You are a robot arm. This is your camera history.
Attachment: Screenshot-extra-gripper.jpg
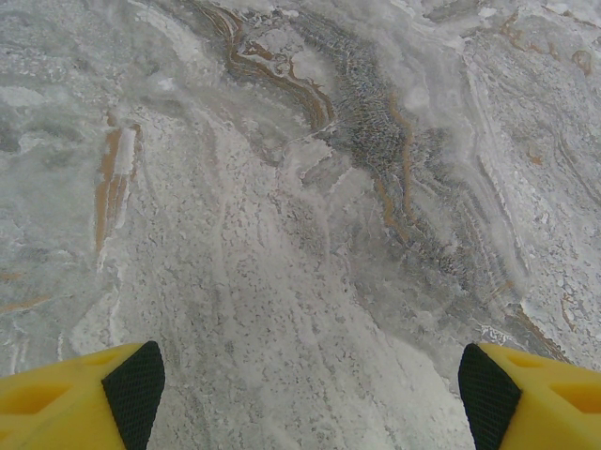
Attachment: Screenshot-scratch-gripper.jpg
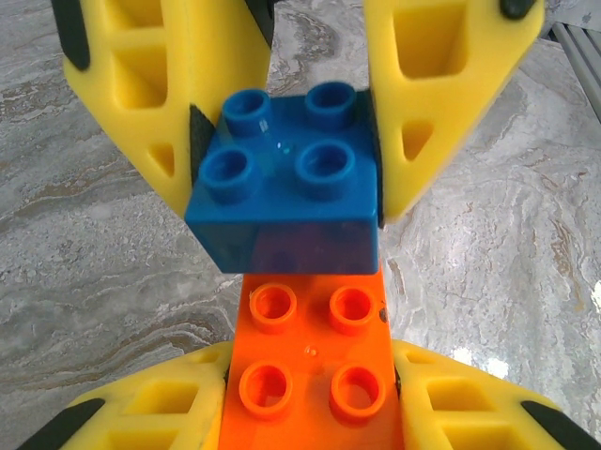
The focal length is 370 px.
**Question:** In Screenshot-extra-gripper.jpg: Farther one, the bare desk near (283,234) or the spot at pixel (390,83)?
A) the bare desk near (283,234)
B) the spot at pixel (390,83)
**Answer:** B

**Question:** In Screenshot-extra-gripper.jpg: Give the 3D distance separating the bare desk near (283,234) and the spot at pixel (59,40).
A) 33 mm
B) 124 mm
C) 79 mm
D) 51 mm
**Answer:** B

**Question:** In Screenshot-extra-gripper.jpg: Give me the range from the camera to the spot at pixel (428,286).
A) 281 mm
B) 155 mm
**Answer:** B

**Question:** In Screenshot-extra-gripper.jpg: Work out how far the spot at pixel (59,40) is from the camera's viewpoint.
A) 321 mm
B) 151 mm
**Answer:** B

